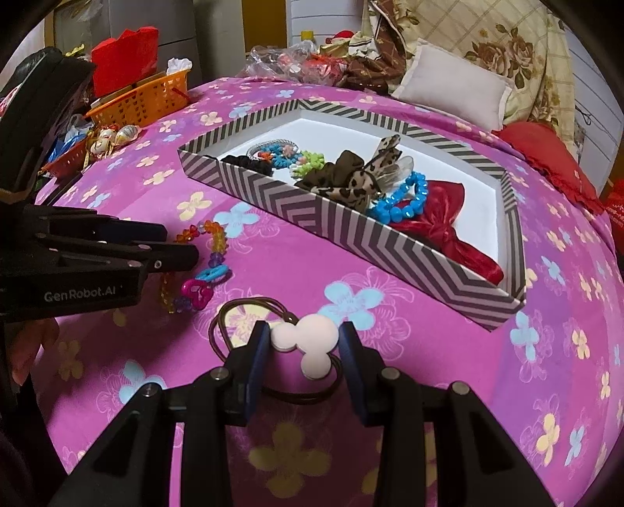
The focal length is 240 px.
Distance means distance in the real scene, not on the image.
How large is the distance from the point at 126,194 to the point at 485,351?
1.273 ft

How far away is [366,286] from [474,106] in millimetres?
834

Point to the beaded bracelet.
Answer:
[206, 250]

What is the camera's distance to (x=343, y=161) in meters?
0.18

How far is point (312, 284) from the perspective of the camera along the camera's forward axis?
0.15 metres

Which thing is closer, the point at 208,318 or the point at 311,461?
the point at 311,461

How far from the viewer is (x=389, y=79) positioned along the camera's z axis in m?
0.62

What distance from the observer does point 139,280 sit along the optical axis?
0.272ft

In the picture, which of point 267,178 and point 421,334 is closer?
point 421,334

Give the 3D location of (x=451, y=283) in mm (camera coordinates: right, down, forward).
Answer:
(87, 10, 119)

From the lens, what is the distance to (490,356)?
110 mm

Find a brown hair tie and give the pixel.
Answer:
(307, 343)

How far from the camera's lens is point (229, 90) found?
576mm

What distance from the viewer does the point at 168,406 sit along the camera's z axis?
0.200ft

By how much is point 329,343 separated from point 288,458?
2.53 inches

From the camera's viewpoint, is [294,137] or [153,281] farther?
[294,137]

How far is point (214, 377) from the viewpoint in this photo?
0.07m

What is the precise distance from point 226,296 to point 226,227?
0.07 m

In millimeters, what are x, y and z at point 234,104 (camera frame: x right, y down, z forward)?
(-157, -385, 456)
